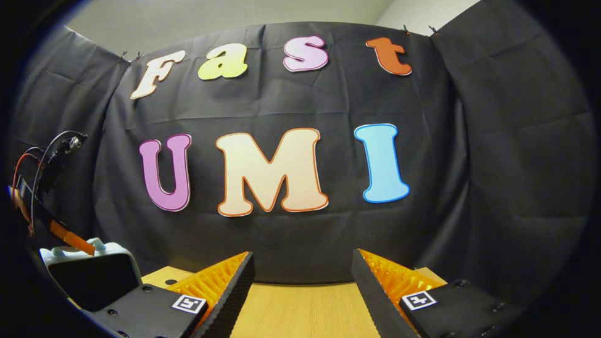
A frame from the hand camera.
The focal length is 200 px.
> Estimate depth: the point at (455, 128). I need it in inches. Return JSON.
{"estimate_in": 25.4}
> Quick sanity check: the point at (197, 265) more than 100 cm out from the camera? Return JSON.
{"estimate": false}
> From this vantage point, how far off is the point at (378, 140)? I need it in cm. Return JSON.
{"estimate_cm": 64.7}
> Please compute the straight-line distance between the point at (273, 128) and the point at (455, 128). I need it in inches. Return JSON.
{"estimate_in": 30.3}
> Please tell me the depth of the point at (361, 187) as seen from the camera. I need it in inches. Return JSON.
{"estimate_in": 24.9}
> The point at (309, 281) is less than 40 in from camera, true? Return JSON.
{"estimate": true}
